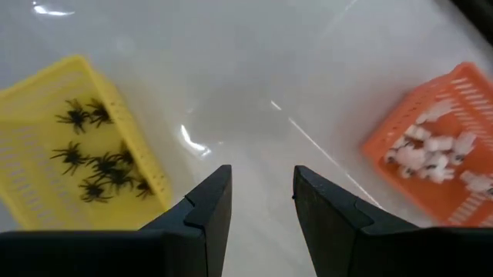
From the end effector fingertips to the yellow basket at (70, 138) it is 8.9 inches.
The orange basket at (439, 146) is positioned to the gripper's right.
